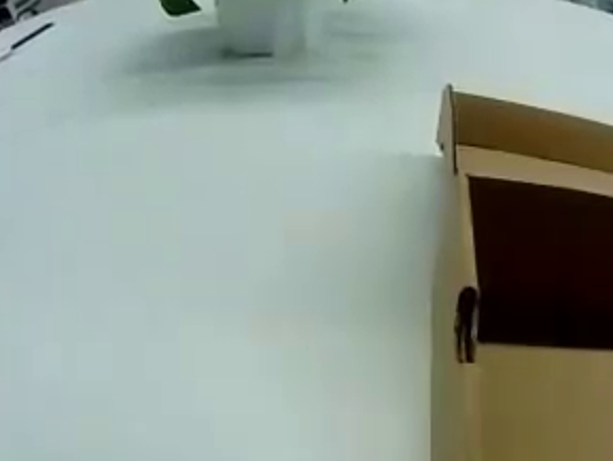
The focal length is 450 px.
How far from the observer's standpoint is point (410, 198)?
1.010 ft

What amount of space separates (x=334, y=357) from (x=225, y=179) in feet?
0.57

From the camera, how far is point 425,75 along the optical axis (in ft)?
1.49

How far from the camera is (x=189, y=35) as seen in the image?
0.60 meters

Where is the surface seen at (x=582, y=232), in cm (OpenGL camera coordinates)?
(11.8, 0.1, -16.7)

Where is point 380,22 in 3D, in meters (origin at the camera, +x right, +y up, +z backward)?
(0.084, 0.299, -0.591)

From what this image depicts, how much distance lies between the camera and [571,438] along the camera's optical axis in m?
0.16

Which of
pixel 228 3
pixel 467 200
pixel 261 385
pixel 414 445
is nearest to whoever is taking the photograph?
pixel 467 200

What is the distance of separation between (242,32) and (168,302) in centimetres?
35.6

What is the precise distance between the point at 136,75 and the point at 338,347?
1.485 ft

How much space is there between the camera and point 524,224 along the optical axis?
17.2cm

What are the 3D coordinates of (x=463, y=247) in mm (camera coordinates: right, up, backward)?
(51, -5, -140)

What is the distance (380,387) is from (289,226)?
5.01 inches

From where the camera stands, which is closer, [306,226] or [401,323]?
[401,323]

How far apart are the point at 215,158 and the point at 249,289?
0.14 meters

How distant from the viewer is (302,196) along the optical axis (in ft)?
1.04

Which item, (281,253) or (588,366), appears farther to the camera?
(281,253)

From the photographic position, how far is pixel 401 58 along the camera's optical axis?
1.612ft

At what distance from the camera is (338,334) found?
9.21 inches

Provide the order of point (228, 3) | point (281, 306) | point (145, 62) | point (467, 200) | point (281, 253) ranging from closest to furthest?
point (467, 200) < point (281, 306) < point (281, 253) < point (228, 3) < point (145, 62)

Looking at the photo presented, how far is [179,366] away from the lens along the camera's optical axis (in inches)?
9.02

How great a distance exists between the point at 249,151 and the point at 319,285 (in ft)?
0.50

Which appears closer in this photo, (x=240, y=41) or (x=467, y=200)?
(x=467, y=200)
